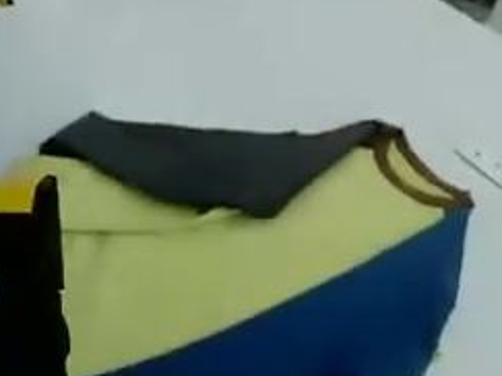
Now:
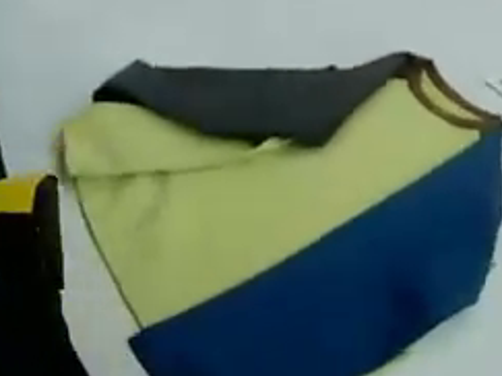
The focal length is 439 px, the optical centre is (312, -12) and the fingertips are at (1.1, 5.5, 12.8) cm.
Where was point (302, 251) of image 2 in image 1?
[240, 324]
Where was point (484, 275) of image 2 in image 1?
[425, 366]
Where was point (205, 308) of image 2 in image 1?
[134, 371]
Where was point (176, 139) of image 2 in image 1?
[120, 200]
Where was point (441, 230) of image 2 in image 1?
[389, 313]
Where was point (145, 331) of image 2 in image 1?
out of view
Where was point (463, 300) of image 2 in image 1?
out of view
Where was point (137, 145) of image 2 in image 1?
[79, 203]
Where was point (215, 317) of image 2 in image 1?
out of view
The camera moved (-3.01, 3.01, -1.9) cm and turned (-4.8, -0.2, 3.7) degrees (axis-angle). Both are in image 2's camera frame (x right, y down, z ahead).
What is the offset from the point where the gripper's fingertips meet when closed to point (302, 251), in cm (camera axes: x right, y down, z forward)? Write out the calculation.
Match in image 1: (240, 324)
Lens distortion: too large to triangulate
Depth by eye ≈ 28.0 cm
Right of the camera ≈ -0.7 cm
Down from the camera ≈ 19.3 cm
Offset = (right, down, depth) − fingertips = (-0.7, 19.3, 28.0) − (1.1, 5.5, 12.8) = (-1.8, 13.8, 15.2) cm
Between the fingers? no
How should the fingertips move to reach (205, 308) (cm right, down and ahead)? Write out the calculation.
Match in image 1: (134, 371)
Lens distortion: too large to triangulate
Depth by eye ≈ 21.7 cm
Right of the camera ≈ -6.7 cm
Down from the camera ≈ 20.3 cm
Offset = (right, down, depth) − fingertips = (-6.7, 20.3, 21.7) − (1.1, 5.5, 12.8) = (-7.8, 14.8, 8.9) cm
Between the fingers? no
